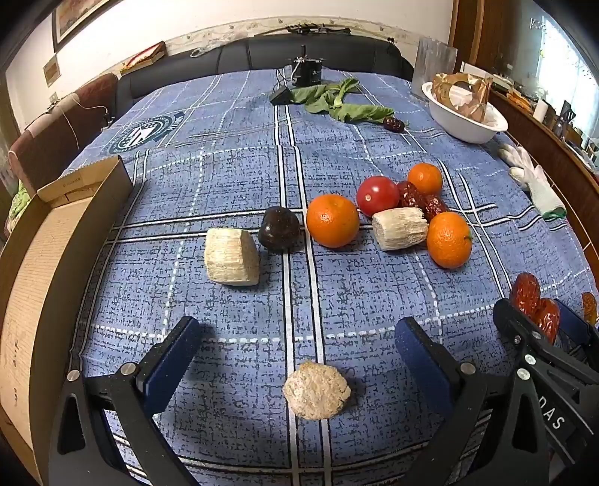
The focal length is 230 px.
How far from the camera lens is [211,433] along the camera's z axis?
0.257 feet

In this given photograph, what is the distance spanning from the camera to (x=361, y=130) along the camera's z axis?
0.212m

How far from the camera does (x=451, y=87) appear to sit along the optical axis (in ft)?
0.689

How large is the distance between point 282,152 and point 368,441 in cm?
21.1

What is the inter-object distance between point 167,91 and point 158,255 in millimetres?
537

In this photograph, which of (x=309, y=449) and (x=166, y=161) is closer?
(x=309, y=449)

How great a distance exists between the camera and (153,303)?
0.118 metres

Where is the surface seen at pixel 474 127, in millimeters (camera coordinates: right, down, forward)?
(238, -168, 207)

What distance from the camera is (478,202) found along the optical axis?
0.160 meters

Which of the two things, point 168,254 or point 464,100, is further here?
point 464,100

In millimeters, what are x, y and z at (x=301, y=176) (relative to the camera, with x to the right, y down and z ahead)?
(3, -61, 179)

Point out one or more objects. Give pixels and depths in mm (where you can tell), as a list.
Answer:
- tomato (377, 195): 139 mm
- cardboard box (44, 262)
- dark round fruit (278, 229): 131 mm

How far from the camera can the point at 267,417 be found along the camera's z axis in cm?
8.6

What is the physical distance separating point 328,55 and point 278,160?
1.153m

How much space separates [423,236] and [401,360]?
7.5 cm

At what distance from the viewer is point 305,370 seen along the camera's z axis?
3.41 inches

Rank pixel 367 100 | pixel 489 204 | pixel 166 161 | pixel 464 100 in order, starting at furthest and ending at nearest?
pixel 367 100
pixel 464 100
pixel 166 161
pixel 489 204

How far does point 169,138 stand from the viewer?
0.245 meters
